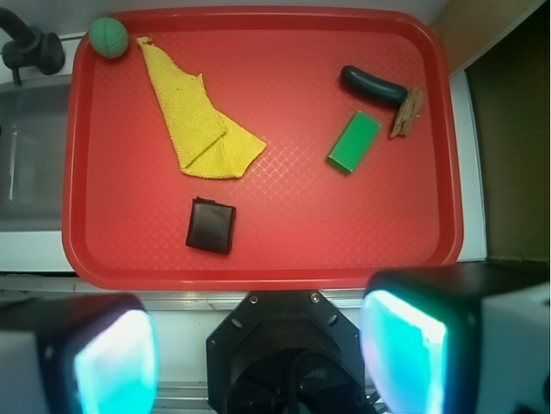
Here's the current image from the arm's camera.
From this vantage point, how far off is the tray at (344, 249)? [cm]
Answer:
28.8
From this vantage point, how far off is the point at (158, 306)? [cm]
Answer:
28.6
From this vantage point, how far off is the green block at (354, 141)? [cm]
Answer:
28.7
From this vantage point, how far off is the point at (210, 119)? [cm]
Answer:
29.1
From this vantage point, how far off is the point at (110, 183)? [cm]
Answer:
29.1
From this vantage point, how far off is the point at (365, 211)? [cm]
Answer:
29.1
